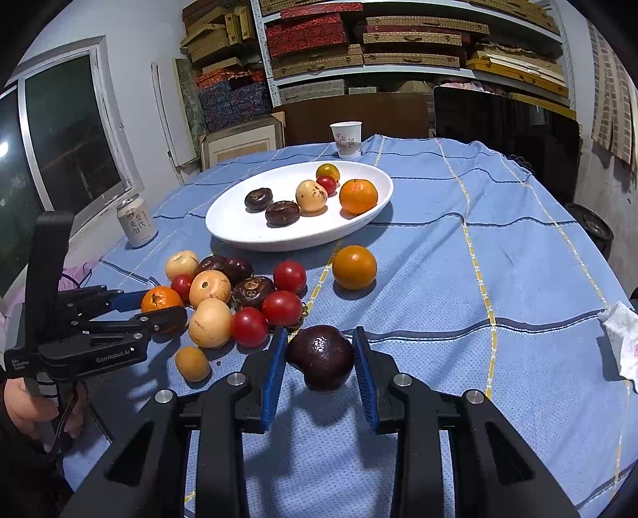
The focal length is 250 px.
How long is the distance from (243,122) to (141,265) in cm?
148.7

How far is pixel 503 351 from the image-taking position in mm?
131

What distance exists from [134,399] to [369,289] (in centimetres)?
23.3

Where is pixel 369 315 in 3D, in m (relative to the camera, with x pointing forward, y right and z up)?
(0.186, 0.038, -0.034)

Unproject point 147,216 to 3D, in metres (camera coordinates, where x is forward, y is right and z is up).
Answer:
(0.364, -0.320, 0.102)

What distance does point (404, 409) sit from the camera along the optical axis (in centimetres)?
6.4

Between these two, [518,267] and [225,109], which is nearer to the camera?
[518,267]

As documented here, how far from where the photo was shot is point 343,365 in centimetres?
10.5

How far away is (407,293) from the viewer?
0.199m

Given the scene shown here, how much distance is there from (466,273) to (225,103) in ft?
5.895

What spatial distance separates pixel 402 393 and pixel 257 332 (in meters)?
0.123

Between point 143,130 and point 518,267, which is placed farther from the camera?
point 143,130

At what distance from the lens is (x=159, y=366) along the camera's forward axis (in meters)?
0.173

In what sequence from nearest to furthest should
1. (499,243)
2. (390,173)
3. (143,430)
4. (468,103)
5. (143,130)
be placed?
(143,430), (499,243), (390,173), (468,103), (143,130)

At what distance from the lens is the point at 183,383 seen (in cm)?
15.8

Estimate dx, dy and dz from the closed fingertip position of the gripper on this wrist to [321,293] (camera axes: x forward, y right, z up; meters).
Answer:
(0.086, 0.000, 0.017)

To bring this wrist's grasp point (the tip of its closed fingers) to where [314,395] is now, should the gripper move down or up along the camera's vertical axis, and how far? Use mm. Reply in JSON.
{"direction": "down", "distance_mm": 43}

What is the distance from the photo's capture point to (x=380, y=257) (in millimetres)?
241

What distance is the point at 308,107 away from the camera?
1179mm

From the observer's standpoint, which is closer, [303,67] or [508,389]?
[508,389]

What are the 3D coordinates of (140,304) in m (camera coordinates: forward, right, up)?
(0.197, -0.181, -0.033)

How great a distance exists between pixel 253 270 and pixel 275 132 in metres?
1.315

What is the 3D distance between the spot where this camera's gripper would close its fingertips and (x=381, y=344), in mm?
57

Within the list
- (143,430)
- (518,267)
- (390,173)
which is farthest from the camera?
(390,173)

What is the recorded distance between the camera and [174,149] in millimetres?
1269

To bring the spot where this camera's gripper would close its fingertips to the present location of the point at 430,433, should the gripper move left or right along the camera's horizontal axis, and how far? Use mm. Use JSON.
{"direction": "right", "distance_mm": 28}

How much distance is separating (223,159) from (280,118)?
0.478 meters
